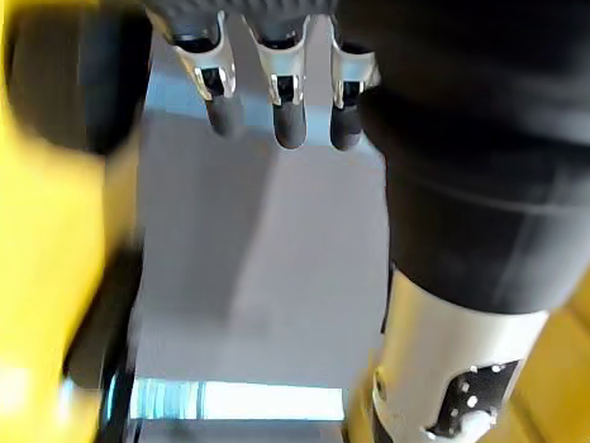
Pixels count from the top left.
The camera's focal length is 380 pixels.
**At what distance from the camera does point (x=196, y=65) appear?**
15.6cm

**In the actual world, point (x=576, y=3) is how far from point (x=212, y=72)?**
13.9cm

**Point (x=212, y=72) — depth?**
16.3cm

**How far away from the viewer does point (x=576, y=3) sit?**
4.8cm

**farther from camera: point (x=399, y=253) or point (x=532, y=237)?**
point (x=399, y=253)

**What's the distance to point (x=445, y=224) from the camera position?**
6.3cm

**I'm wondering how far point (x=532, y=237) is from point (x=196, y=65).**
13.9cm

